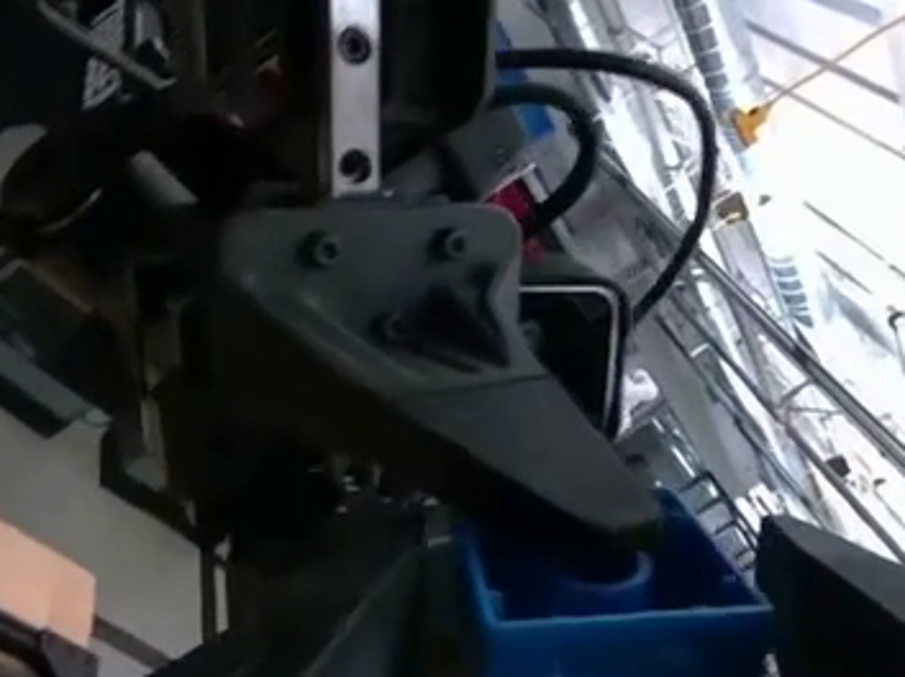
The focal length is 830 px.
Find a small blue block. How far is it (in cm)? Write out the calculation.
Pixel: (621, 675)
Edges: (486, 648), (769, 616)
Size in pixels = sqrt((769 - 486)^2 + (648 - 616)^2) = 285 px
Actual size ≈ 3.0 cm
Distance = focal length * actual size / size in pixels = 830 * 3.0 / 285 = 8.7 cm
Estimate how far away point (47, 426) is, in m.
2.148
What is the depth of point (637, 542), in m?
0.099
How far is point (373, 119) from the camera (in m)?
0.145
